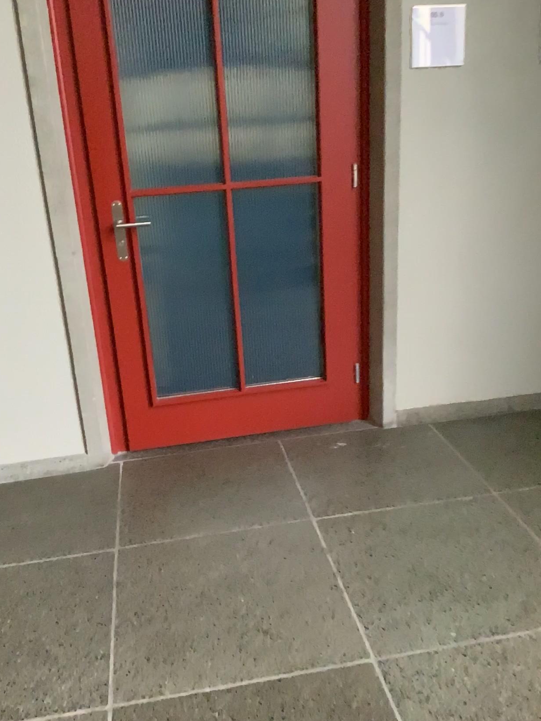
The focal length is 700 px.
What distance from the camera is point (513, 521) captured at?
7.93ft

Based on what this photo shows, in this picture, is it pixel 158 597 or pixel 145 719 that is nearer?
pixel 145 719

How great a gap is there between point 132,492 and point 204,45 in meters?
1.74

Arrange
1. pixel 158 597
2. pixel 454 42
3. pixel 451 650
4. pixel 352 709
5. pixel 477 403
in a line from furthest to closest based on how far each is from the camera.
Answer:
1. pixel 477 403
2. pixel 454 42
3. pixel 158 597
4. pixel 451 650
5. pixel 352 709

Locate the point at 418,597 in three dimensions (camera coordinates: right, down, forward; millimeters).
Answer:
(436, 699, 2085)

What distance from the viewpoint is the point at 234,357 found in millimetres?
3003

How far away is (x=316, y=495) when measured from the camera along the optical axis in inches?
104

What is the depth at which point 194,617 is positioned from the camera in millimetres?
2053

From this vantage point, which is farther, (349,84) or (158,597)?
(349,84)

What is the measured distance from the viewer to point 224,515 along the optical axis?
8.38 ft

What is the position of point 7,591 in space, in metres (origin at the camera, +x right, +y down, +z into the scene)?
(-0.82, 0.72, 2.21)

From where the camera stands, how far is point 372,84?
8.71 ft

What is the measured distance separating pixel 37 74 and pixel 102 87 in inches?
9.3

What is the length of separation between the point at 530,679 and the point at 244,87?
219 centimetres

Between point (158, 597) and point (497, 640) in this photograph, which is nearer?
point (497, 640)

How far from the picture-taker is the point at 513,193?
2.94m

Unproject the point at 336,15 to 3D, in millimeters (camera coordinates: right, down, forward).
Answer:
(248, -1299, 2613)

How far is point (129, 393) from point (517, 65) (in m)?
2.06

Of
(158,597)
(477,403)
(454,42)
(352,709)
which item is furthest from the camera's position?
(477,403)

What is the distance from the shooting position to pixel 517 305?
3.11m

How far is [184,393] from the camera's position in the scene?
9.91ft

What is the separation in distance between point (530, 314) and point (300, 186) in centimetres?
120

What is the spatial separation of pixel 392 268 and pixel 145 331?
106 cm
